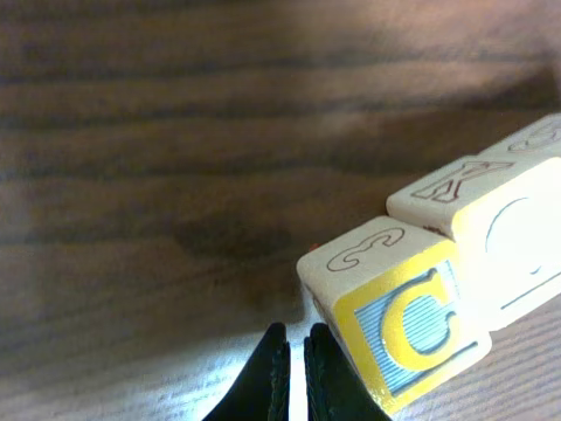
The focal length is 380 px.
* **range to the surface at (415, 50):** 0.10 meters
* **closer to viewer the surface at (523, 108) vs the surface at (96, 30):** the surface at (96, 30)
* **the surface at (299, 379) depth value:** 0.11 meters
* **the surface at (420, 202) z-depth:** 0.09 meters
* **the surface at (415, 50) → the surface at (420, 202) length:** 0.04 meters
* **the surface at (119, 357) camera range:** 0.10 meters
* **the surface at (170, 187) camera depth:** 0.09 meters
